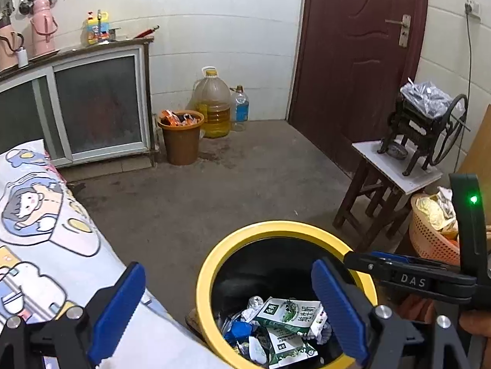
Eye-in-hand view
Given the dark door at column 357, row 32 and the woven basket at column 430, row 234, the farther one from the lens is the dark door.
Given the cartoon cloth at column 34, row 230 and the orange-brown bucket at column 180, row 140, the farther one from the lens is the orange-brown bucket.
Given the black hand-crank machine at column 419, row 133 and the large oil jug at column 213, row 101, the farther one from the lens is the large oil jug.
The large oil jug at column 213, row 101 measures 10.6 in across.
